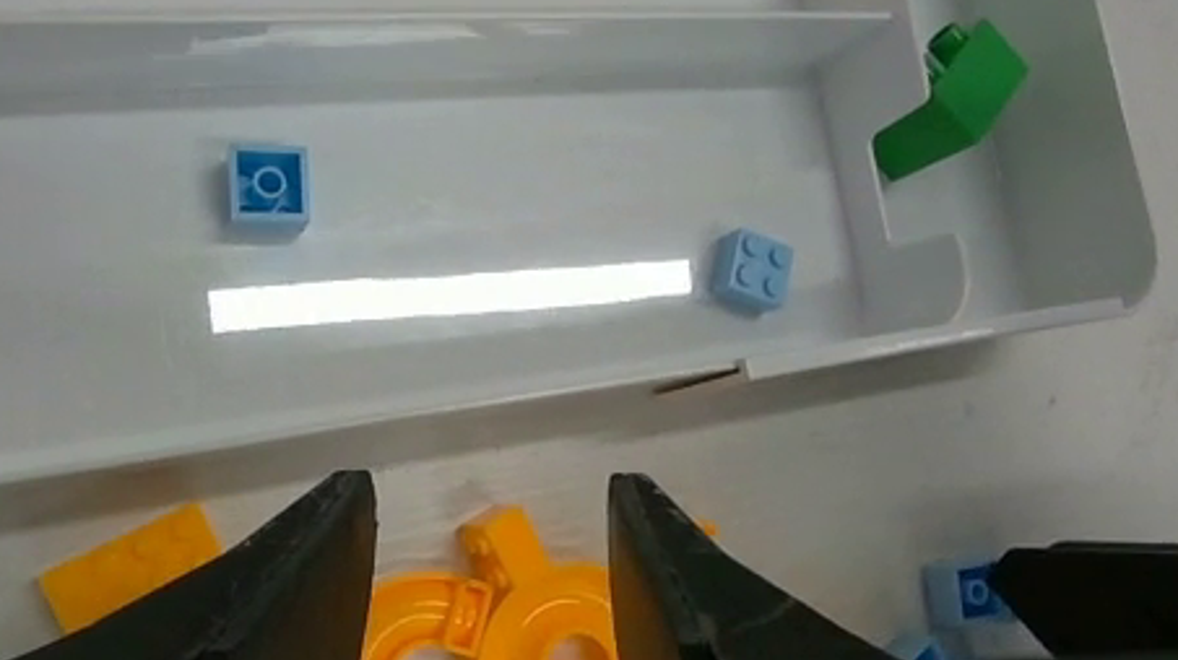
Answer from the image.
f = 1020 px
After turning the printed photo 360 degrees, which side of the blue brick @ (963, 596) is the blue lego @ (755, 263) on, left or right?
Left
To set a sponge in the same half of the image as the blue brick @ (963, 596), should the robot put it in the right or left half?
Right
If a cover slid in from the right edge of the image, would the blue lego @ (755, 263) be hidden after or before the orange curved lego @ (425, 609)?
Before
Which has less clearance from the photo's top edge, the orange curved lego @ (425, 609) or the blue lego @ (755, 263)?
The blue lego
